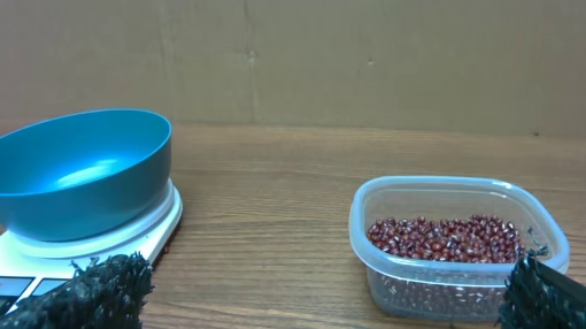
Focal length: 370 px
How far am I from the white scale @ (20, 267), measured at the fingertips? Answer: 13.8 inches
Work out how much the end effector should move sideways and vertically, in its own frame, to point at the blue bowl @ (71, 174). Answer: left by 11.1 inches / down by 5.1 inches
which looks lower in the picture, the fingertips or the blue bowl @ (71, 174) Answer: the fingertips
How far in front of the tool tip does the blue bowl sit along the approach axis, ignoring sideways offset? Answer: 10.8 inches
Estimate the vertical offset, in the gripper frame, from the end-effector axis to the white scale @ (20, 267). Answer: down by 6.2 inches
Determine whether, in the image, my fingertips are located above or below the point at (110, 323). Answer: above
